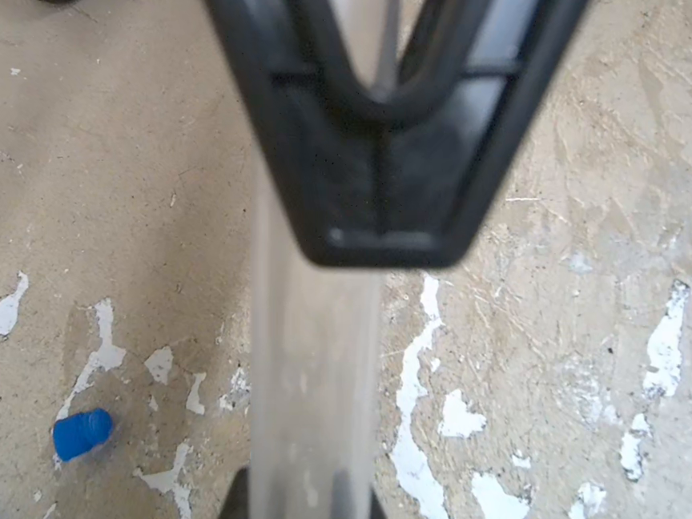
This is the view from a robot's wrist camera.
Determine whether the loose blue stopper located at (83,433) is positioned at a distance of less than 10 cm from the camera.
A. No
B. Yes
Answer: A
